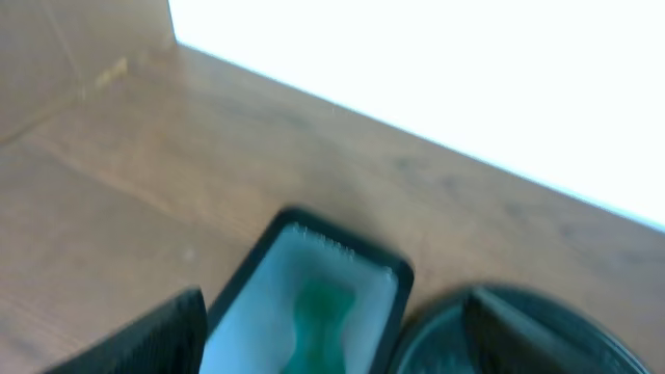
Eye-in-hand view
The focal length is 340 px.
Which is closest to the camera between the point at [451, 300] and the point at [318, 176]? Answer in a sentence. Of the point at [451, 300] and the point at [318, 176], the camera is closer to the point at [451, 300].
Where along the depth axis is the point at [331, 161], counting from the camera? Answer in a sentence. The camera sees the point at [331, 161] at a depth of 551 mm.
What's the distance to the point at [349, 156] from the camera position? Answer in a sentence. Relative to the camera, the point at [349, 156] sits at a depth of 564 mm.
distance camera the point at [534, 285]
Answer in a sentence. The distance from the camera to the point at [534, 285] is 467 mm.
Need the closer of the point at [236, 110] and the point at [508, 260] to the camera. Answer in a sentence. Of the point at [236, 110] and the point at [508, 260], the shallower in depth is the point at [508, 260].
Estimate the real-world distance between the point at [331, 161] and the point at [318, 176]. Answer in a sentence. The actual distance between the point at [331, 161] and the point at [318, 176] is close to 40 mm.
